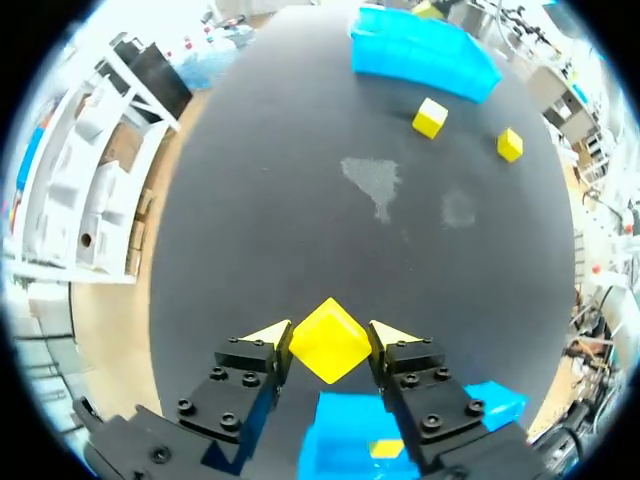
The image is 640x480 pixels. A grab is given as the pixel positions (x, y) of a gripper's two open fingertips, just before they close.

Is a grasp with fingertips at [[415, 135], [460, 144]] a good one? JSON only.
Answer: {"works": false, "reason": "slips"}

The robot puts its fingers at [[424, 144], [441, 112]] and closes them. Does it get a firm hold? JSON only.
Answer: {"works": true}

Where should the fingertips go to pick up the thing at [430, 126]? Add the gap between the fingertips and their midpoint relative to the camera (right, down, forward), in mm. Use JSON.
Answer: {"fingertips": [[408, 111], [445, 133]], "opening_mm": 53, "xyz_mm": [120, -149, 205]}

